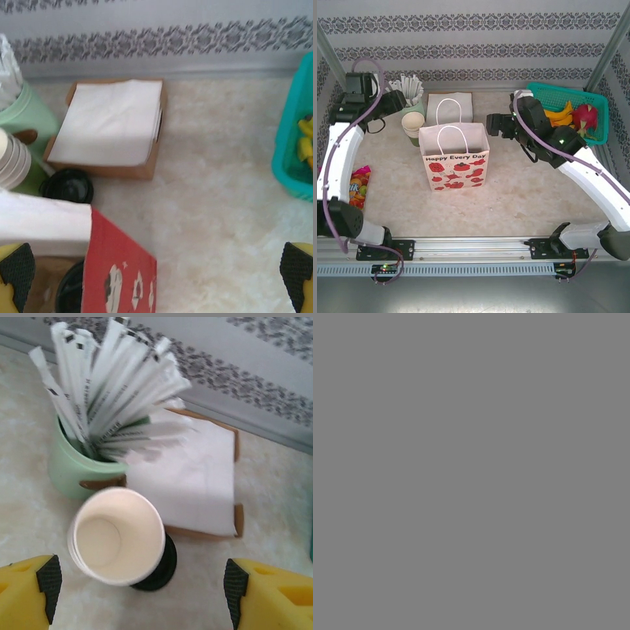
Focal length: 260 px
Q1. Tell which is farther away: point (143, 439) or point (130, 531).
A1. point (130, 531)

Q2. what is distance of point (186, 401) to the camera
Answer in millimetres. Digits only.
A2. 567

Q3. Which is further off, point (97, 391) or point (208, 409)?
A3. point (208, 409)

